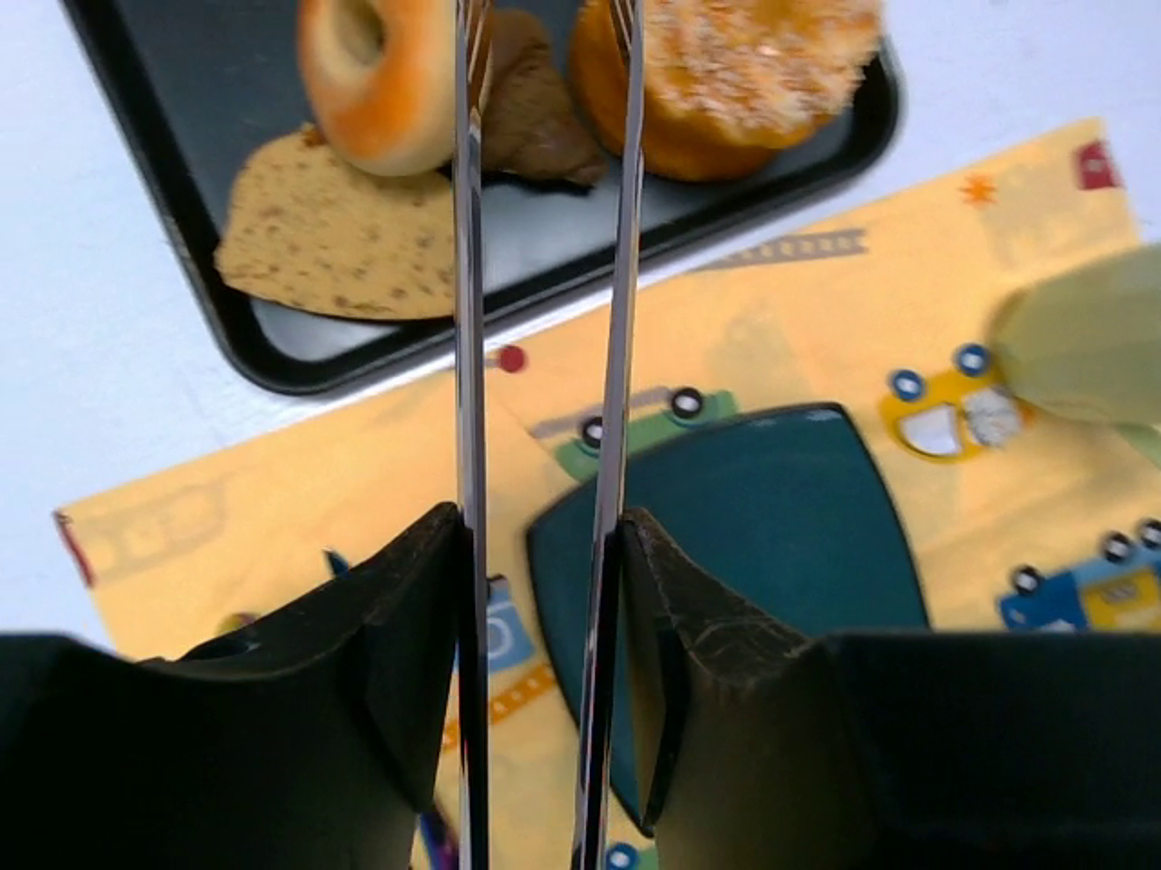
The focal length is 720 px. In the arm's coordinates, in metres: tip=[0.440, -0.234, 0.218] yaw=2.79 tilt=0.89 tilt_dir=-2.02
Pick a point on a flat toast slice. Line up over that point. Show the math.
Flat toast slice: at (336, 247)
Where the gripper would land: (508, 475)
Gap right in the image: about -0.078 m
Gap up in the image: about 0.102 m
Image right, in the arm's axes = (cos(yaw), sin(yaw)) = (cos(2.79), sin(2.79)) = (-0.939, 0.344)
Image up, in the arm's axes = (-sin(yaw), cos(yaw)) = (-0.344, -0.939)
Move = gap right * image right + gap up * image up = -0.078 * (-0.939, 0.344) + 0.102 * (-0.344, -0.939) = (0.038, -0.123) m
Goal = tip + move = (0.440, -0.234) + (0.038, -0.123) = (0.478, -0.357) m
Distance to move = sqrt(0.038^2 + (-0.123)^2) = 0.129 m
Lined up before the move (within 0.02 m)? 0.129 >= 0.02, so no
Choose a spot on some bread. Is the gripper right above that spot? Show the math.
Bread: at (374, 80)
Where the gripper would land: (508, 475)
Gap right in the image: about -0.054 m
Gap up in the image: about 0.152 m
Image right, in the arm's axes = (cos(yaw), sin(yaw)) = (cos(2.79), sin(2.79)) = (-0.939, 0.344)
Image up, in the arm's axes = (-sin(yaw), cos(yaw)) = (-0.344, -0.939)
Move = gap right * image right + gap up * image up = -0.054 * (-0.939, 0.344) + 0.152 * (-0.344, -0.939) = (-0.002, -0.161) m
Goal = tip + move = (0.440, -0.234) + (-0.002, -0.161) = (0.438, -0.395) m
Distance to move = sqrt((-0.002)^2 + (-0.161)^2) = 0.161 m
Lined up (within 0.02 m)? 0.161 >= 0.02, so no
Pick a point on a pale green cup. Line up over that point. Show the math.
Pale green cup: at (1089, 336)
Where the gripper would land: (508, 475)
Gap right in the image: about 0.250 m
Gap up in the image: about 0.063 m
Image right, in the arm's axes = (cos(yaw), sin(yaw)) = (cos(2.79), sin(2.79)) = (-0.939, 0.344)
Image up, in the arm's axes = (-sin(yaw), cos(yaw)) = (-0.344, -0.939)
Move = gap right * image right + gap up * image up = 0.250 * (-0.939, 0.344) + 0.063 * (-0.344, -0.939) = (-0.256, 0.027) m
Goal = tip + move = (0.440, -0.234) + (-0.256, 0.027) = (0.184, -0.207) m
Distance to move = sqrt((-0.256)^2 + 0.027^2) = 0.257 m
Lined up before the move (within 0.02 m)? 0.257 >= 0.02, so no
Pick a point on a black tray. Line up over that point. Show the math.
Black tray: at (291, 354)
Where the gripper would land: (508, 475)
Gap right in the image: about -0.103 m
Gap up in the image: about 0.057 m
Image right, in the arm's axes = (cos(yaw), sin(yaw)) = (cos(2.79), sin(2.79)) = (-0.939, 0.344)
Image up, in the arm's axes = (-sin(yaw), cos(yaw)) = (-0.344, -0.939)
Move = gap right * image right + gap up * image up = -0.103 * (-0.939, 0.344) + 0.057 * (-0.344, -0.939) = (0.077, -0.089) m
Goal = tip + move = (0.440, -0.234) + (0.077, -0.089) = (0.517, -0.323) m
Distance to move = sqrt(0.077^2 + (-0.089)^2) = 0.118 m
Lined up before the move (within 0.02 m)? 0.118 >= 0.02, so no
